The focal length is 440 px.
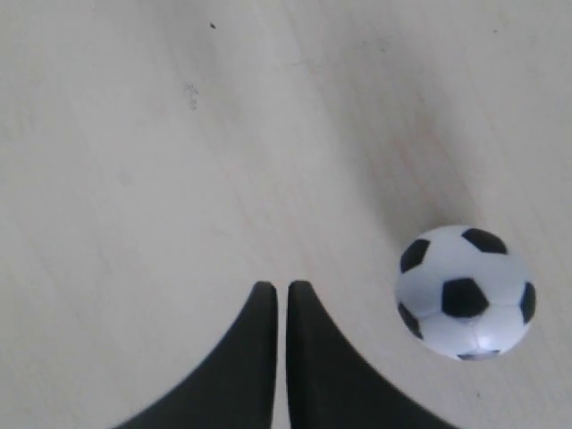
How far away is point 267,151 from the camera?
0.15 m

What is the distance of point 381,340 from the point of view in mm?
146

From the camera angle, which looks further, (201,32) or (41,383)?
(41,383)

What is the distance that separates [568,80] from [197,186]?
11.8 cm

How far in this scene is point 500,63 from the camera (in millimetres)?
128

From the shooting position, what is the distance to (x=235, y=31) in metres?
0.14

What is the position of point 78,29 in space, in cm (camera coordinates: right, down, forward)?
(-7.4, -6.0, 15.9)

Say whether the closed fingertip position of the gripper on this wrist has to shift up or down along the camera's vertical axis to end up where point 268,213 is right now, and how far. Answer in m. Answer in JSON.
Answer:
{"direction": "up", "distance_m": 0.026}

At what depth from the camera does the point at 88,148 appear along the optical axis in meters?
0.16

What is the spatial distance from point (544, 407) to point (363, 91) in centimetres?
11.2

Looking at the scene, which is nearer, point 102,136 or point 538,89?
point 538,89

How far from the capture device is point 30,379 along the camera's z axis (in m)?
0.18

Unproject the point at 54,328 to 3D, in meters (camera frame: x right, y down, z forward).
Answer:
(-0.091, 0.053, 0.177)

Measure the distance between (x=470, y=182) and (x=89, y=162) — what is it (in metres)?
0.13

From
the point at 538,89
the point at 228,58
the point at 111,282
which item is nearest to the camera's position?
the point at 538,89

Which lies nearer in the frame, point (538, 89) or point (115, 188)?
point (538, 89)

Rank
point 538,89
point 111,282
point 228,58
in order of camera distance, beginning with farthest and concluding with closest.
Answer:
point 111,282, point 228,58, point 538,89

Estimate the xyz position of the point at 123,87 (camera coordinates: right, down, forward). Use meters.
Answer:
(-0.057, -0.038, 0.157)

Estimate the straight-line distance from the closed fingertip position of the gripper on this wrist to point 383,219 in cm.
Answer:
4.5

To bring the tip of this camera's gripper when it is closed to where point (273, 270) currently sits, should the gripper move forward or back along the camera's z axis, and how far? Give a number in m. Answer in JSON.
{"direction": "forward", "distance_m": 0.032}

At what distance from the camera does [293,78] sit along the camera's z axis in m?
0.14

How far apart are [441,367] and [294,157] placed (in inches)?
3.24

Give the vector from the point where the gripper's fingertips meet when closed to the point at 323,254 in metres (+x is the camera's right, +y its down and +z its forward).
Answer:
(0.014, -0.012, 0.027)

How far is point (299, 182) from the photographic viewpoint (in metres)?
0.15

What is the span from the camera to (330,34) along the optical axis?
13.8cm

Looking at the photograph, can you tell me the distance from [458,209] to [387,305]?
0.04m

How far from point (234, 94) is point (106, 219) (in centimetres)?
6.8
